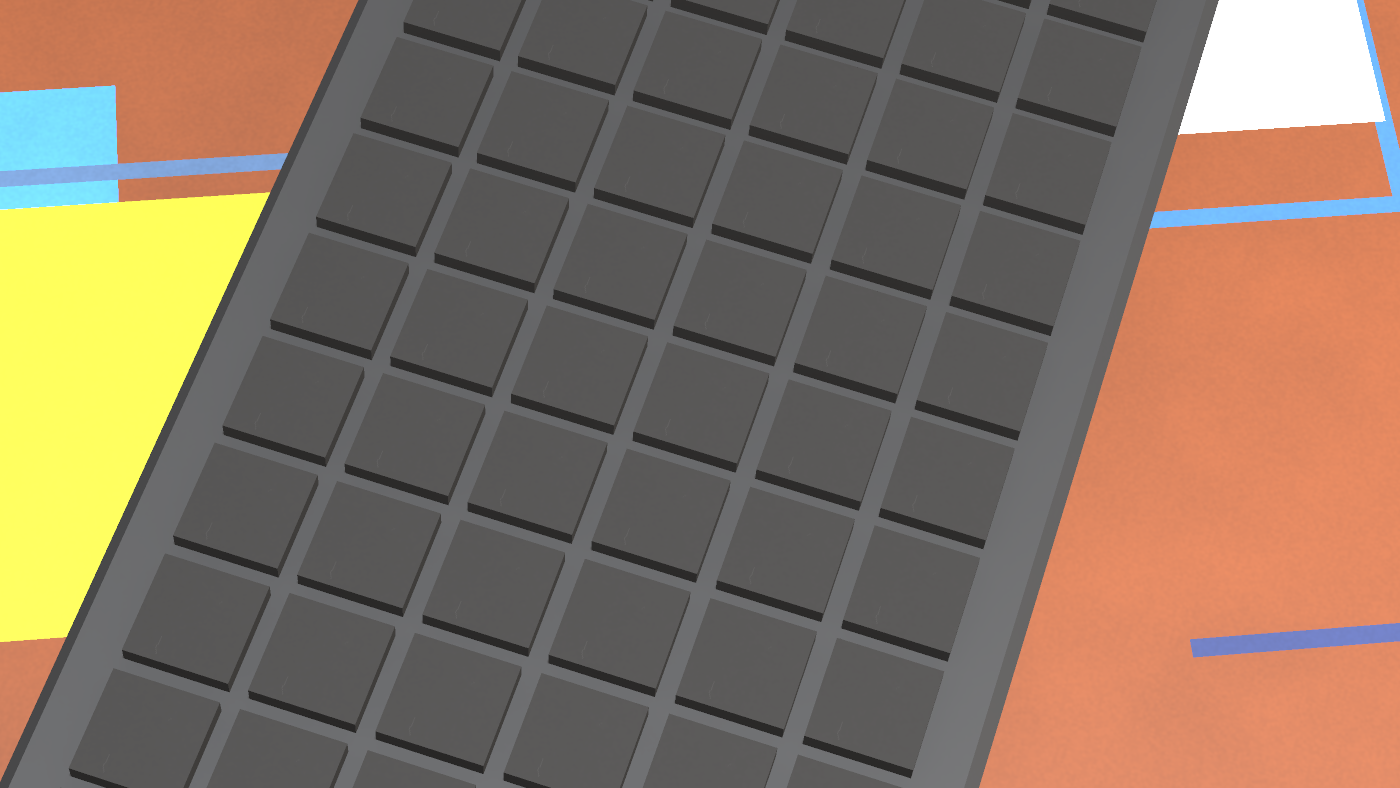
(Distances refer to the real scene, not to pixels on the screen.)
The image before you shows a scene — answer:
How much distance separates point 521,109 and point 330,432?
63mm

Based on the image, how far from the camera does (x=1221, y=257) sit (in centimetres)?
54.1

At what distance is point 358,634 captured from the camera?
483mm

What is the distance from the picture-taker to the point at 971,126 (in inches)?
20.86

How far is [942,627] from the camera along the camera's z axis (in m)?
0.488

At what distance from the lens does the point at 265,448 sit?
0.500 metres

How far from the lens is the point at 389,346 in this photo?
509 millimetres

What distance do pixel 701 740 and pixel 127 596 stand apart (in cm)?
8.5

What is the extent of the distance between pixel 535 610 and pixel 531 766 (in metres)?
0.024

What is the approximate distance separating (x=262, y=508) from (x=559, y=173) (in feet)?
0.236

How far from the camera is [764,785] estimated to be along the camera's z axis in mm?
475

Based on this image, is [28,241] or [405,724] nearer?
[405,724]

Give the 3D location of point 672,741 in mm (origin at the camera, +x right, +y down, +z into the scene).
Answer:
(-4, 49, 478)

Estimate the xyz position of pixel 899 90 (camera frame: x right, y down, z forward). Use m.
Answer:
(0.031, -0.047, 0.532)

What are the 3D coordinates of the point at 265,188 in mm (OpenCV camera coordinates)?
(-69, -32, 538)

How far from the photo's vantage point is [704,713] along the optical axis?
483mm

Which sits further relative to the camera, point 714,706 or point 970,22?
point 970,22

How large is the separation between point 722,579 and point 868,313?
0.164 ft

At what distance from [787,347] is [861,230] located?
0.022 m

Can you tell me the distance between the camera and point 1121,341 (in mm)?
532
